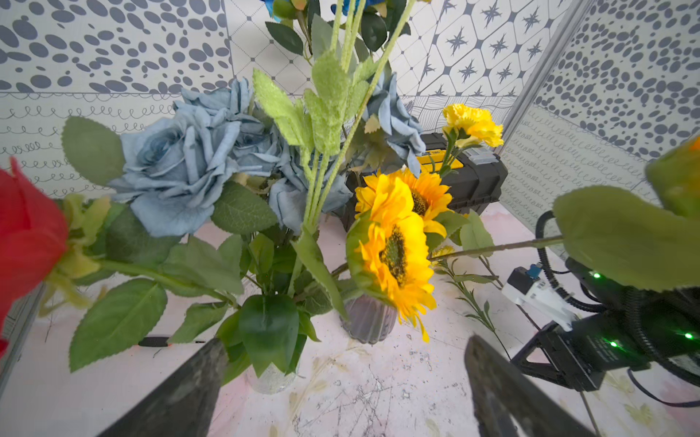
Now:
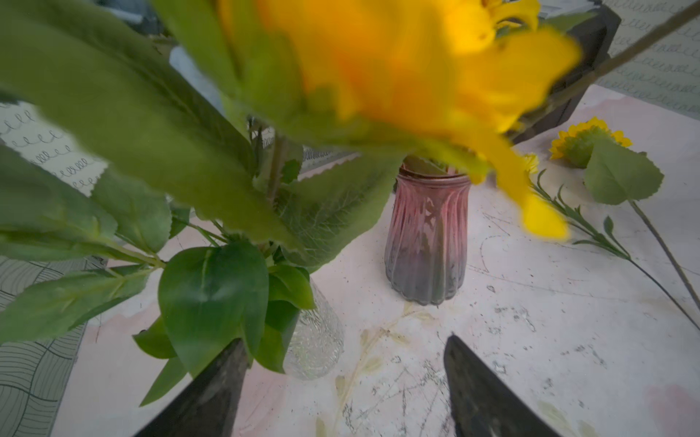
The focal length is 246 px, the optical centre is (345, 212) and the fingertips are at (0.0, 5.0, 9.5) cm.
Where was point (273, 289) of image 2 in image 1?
[299, 326]
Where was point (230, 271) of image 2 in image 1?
[278, 313]
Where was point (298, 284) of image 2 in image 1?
[306, 323]
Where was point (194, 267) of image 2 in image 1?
[259, 309]
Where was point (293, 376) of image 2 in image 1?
[254, 390]
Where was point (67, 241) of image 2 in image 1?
[202, 287]
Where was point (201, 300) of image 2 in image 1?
[262, 329]
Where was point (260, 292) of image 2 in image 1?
[294, 328]
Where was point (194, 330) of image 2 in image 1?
[259, 346]
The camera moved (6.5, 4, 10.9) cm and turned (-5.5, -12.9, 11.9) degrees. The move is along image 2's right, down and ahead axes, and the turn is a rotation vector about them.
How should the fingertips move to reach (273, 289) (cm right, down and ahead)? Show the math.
Match in image 1: (299, 326)
Lens distortion: small
Without the rotation = (299, 326) rotated by (5.5, 12.9, -11.9) degrees = (376, 299)
Shift in x = 376 - 273 = 103 px
Pixels from centre = 376 - 345 = 31 px
Depth = (focal length · move right - pixels from centre · move ahead) / shift = (246 · 6.5 - 31 · 10.9) / 103 = (1599 - 337.9) / 103 = 1261.1 / 103 = 12.2 cm
Right of the camera ≈ -3.6 cm
Down from the camera ≈ 3.6 cm
From the fingertips = (right, down, depth) - fingertips = (-3.6, 3.6, 12.2) - (0.0, 5.0, 9.5) = (-3.6, -1.4, 2.7) cm
Between the fingers? no
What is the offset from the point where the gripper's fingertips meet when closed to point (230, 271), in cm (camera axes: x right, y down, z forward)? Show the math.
Match in image 1: (278, 313)
Lens distortion: small
Without the rotation = (278, 313) rotated by (5.5, 12.9, -11.9) degrees = (354, 290)
Shift in x = 354 - 230 = 124 px
Pixels from centre = 354 - 345 = 9 px
Depth = (focal length · move right - pixels from centre · move ahead) / shift = (246 · 6.5 - 9 · 10.9) / 124 = (1599 - 98.1) / 124 = 1500.9 / 124 = 12.1 cm
Right of the camera ≈ -5.7 cm
Down from the camera ≈ 2.7 cm
From the fingertips = (right, down, depth) - fingertips = (-5.7, 2.7, 12.1) - (0.0, 5.0, 9.5) = (-5.7, -2.3, 2.6) cm
Between the fingers? no
